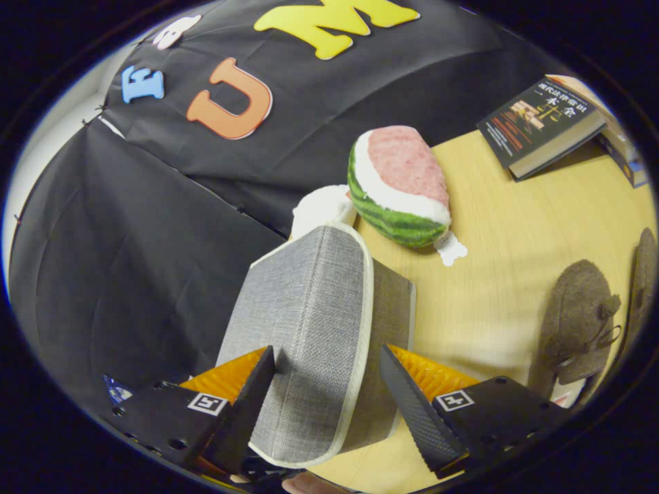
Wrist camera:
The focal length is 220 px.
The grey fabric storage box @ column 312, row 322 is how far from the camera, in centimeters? Approx. 14.2 centimeters.
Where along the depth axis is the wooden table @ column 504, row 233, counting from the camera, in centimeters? Approx. 22.9 centimeters.
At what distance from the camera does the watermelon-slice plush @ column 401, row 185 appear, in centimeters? Approx. 26.1 centimeters.
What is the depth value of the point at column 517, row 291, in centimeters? Approx. 17.9 centimeters.
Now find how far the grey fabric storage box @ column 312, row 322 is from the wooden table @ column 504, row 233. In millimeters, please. Approx. 276 millimeters.
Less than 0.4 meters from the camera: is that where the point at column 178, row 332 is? Nope.
